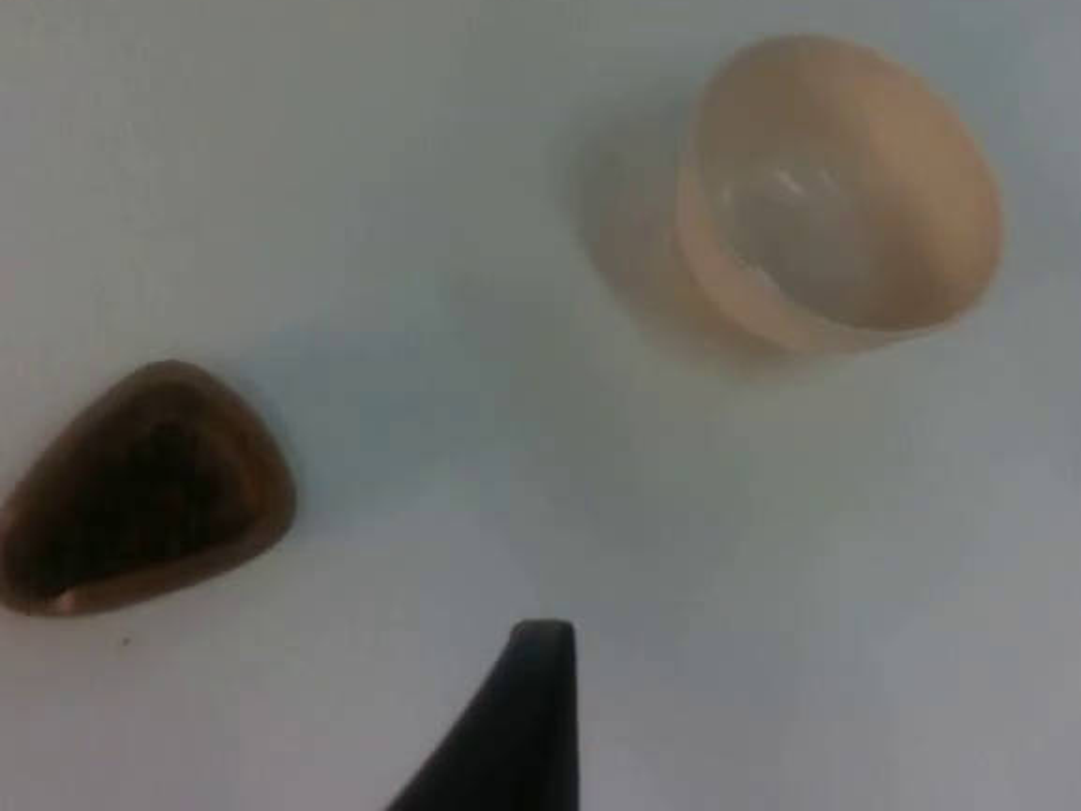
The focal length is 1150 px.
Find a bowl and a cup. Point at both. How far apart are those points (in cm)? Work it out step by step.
Bowl: pixel (836, 193), depth ≈ 54.6 cm
Cup: pixel (145, 486), depth ≈ 38.6 cm
Offset in the image plane ≈ 29.1 cm
Depth offset = 54.6 - 38.6 = 16.0 cm
Straight-line distance = √(offset in the image plane² + depth offset²) = √(29.1² + 16.0²) = 33.2 cm
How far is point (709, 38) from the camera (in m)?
0.577
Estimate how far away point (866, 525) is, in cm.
48.8
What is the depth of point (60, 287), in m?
0.416
